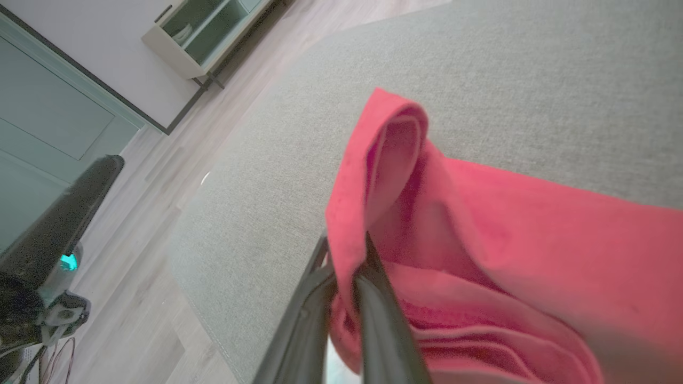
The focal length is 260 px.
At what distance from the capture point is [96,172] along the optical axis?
0.15 m

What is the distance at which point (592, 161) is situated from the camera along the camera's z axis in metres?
0.14

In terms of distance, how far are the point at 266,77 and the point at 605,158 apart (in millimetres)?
1960

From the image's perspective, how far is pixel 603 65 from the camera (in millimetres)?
169

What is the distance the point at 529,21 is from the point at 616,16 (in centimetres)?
6.6

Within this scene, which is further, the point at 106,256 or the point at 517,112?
the point at 106,256

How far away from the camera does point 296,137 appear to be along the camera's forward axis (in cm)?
35.0

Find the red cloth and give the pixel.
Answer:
(480,224)

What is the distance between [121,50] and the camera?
1895mm

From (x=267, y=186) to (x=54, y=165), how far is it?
10.173 feet

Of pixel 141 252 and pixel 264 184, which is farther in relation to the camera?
pixel 141 252

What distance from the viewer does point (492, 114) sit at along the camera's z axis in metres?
0.20

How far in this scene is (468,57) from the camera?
0.25 metres

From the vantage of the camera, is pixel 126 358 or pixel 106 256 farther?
pixel 106 256

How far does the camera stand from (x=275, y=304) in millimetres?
241

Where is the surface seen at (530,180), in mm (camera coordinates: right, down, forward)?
(110, -19, 151)

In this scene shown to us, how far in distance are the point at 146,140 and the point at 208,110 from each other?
117.3cm

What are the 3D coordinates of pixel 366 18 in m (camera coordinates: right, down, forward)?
(0.129, -1.039, 1.385)
